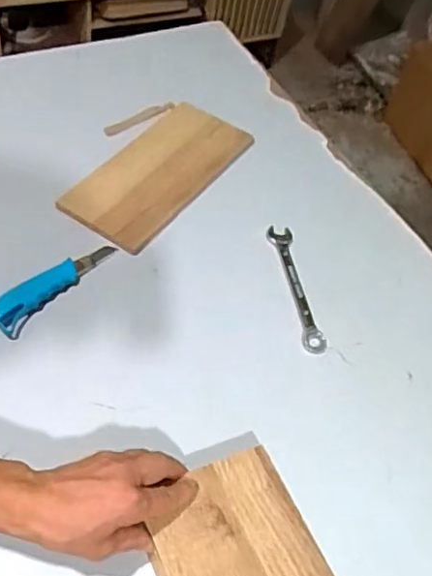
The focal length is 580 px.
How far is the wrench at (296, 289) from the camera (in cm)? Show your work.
Edges: (274, 227), (317, 354)
Actual span across the view ≈ 16.3 cm
Span in the image = √((317 − 274)² + (354 − 227)²) = 134 px
Distance = focal length × actual span / span in the image = 580 × 16.3 / 134 = 70.6 cm
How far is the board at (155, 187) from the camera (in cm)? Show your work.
Edges: (92, 231), (214, 115)
Actual span across the view ≈ 23.3 cm
Span in the image = √((214 − 92)² + (231 − 115)²) = 168 px
Distance = focal length × actual span / span in the image = 580 × 23.3 / 168 = 80.4 cm
